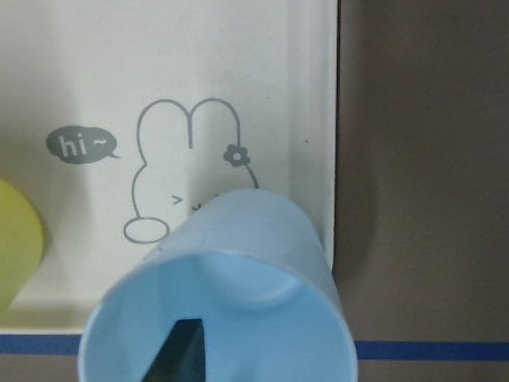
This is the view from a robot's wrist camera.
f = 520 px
The approach-axis offset between the TCP and the cup located at (243, 268) is 3 inches.
With respect to the gripper tips, the lateral displacement of the cup located at (243, 268) is 2 inches left.
